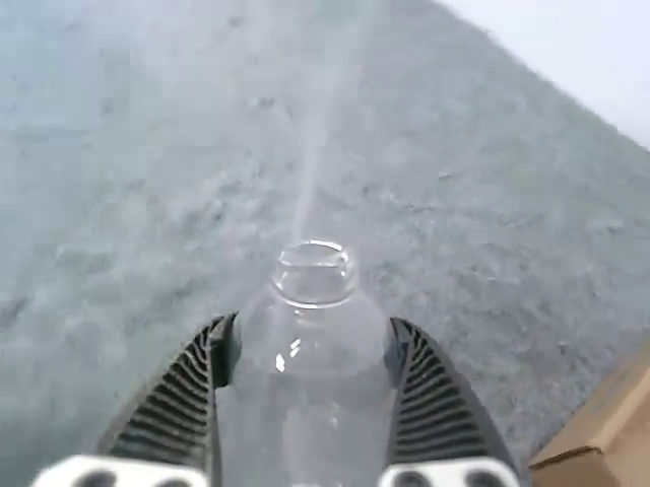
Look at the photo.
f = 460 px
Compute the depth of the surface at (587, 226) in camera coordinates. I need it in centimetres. The depth is 34.7 cm.
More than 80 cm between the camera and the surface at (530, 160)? no
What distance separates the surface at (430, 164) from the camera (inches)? 13.8 in, roughly.
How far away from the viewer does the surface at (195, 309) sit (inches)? Its depth is about 9.6 in.
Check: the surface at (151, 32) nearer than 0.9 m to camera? yes
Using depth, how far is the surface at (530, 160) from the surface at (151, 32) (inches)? Just about 13.0 in.
